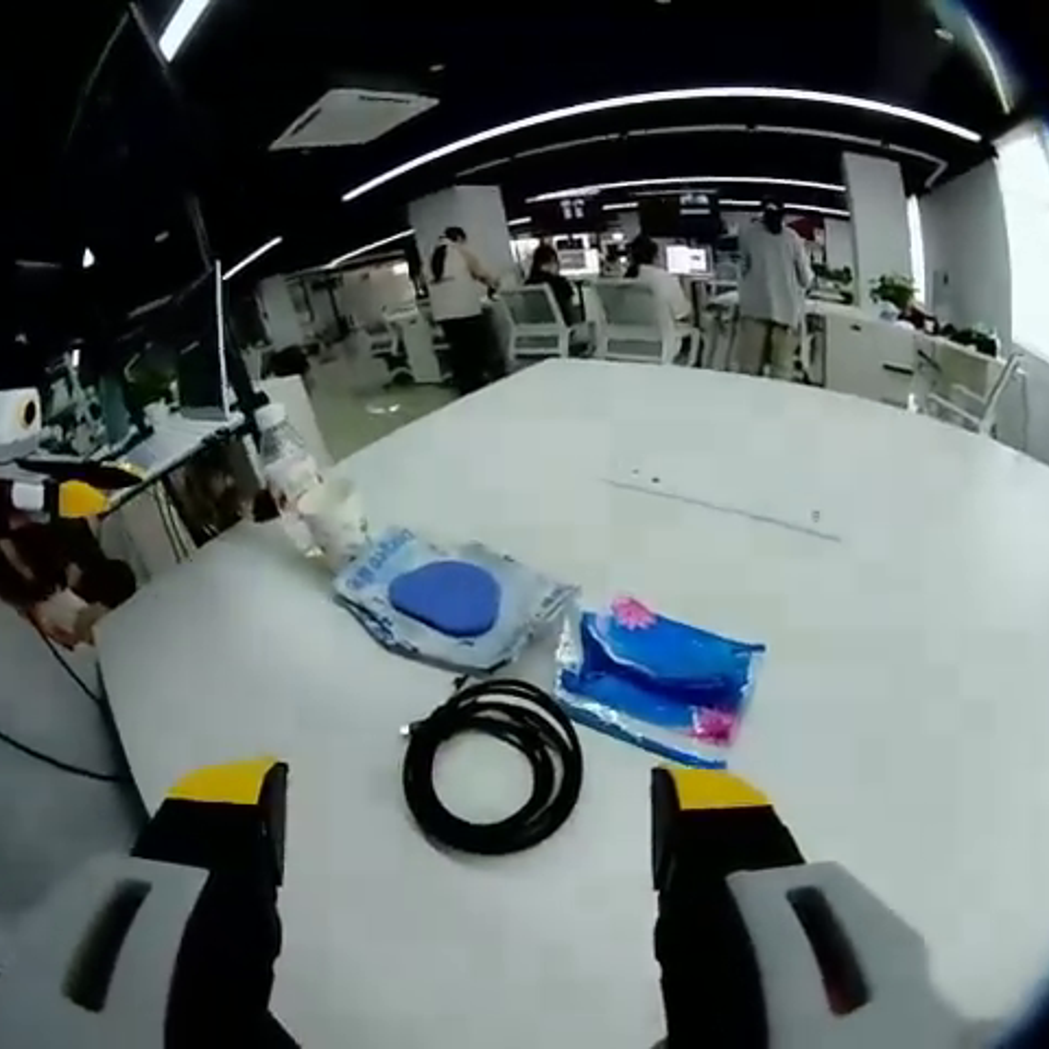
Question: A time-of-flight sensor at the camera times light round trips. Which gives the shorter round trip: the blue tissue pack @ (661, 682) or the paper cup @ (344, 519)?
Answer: The blue tissue pack

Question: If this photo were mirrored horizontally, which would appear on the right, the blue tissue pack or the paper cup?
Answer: The paper cup

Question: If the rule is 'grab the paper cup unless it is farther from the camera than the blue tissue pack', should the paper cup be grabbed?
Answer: No

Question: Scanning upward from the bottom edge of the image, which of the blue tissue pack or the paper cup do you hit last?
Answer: The paper cup

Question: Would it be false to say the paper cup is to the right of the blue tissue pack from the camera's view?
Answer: Yes

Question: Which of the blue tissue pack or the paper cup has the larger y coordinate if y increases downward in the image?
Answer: The blue tissue pack

